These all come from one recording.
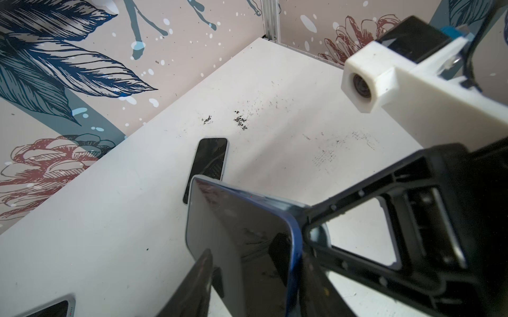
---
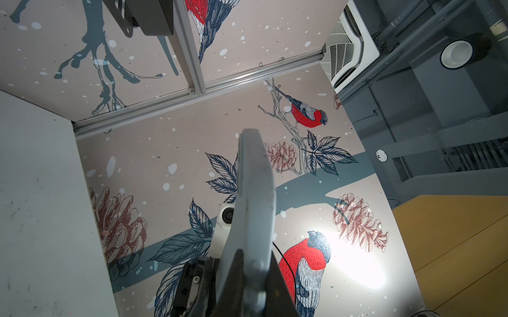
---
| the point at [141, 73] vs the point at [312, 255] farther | The point at [312, 255]. |
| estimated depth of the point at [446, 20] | 129 cm. |
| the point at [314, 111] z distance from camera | 72 cm. |
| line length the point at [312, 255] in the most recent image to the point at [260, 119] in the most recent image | 50 cm. |
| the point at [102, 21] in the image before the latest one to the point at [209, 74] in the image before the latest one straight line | 28 cm. |
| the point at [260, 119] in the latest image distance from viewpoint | 70 cm. |
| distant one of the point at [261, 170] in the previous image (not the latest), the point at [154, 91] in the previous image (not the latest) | The point at [154, 91] in the previous image (not the latest). |
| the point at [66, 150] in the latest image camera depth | 50 cm. |
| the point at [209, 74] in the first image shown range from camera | 58 cm. |
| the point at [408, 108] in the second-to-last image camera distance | 11 cm. |
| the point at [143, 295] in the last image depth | 56 cm. |
